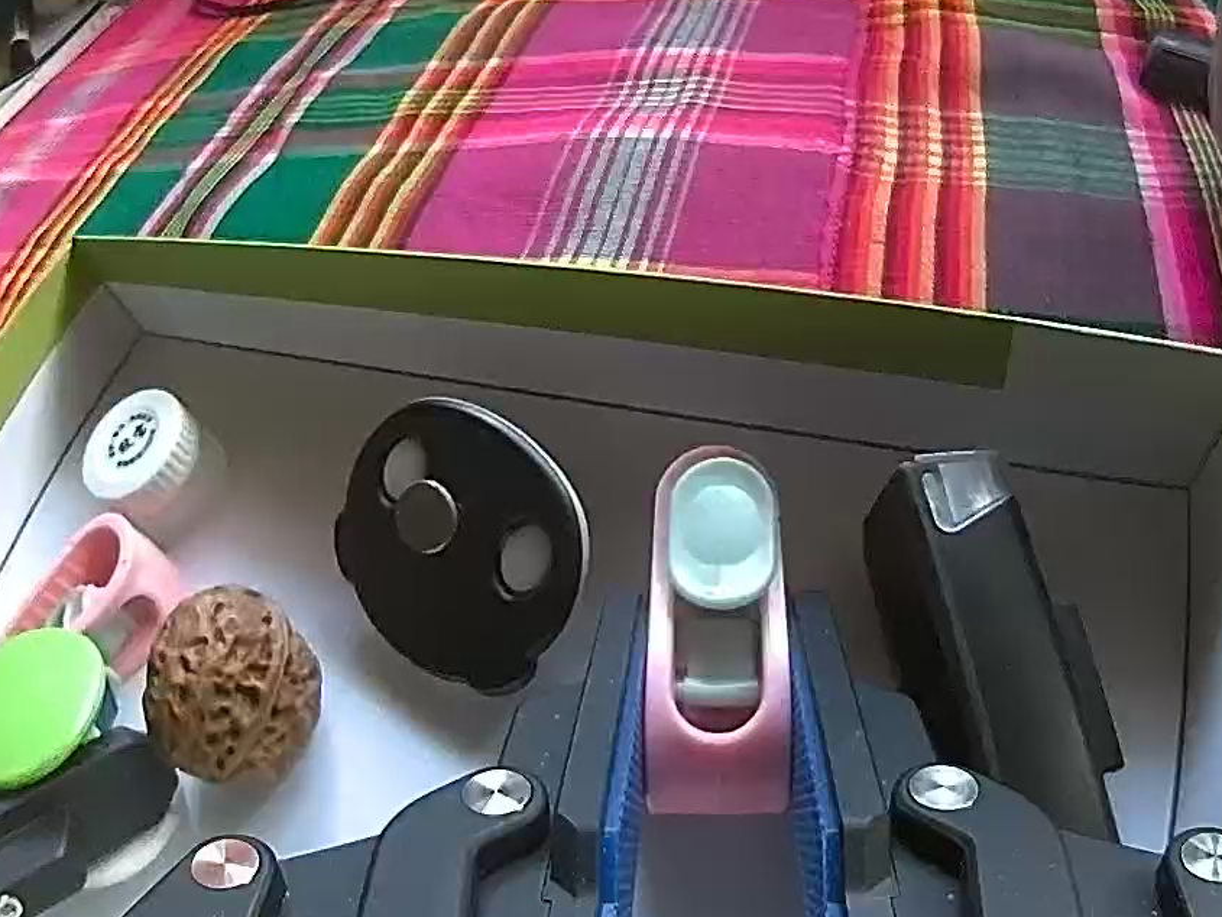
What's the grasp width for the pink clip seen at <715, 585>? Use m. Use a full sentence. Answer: The pink clip seen at <715, 585> is roughly 0.018 m across.
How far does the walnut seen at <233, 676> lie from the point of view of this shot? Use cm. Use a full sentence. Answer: The walnut seen at <233, 676> sits 11.3 cm from the camera.
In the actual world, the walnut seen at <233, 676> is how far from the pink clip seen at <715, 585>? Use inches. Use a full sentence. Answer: The actual distance between the walnut seen at <233, 676> and the pink clip seen at <715, 585> is close to 2.8 in.
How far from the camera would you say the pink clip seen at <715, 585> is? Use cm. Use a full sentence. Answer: The pink clip seen at <715, 585> sits 11.3 cm from the camera.
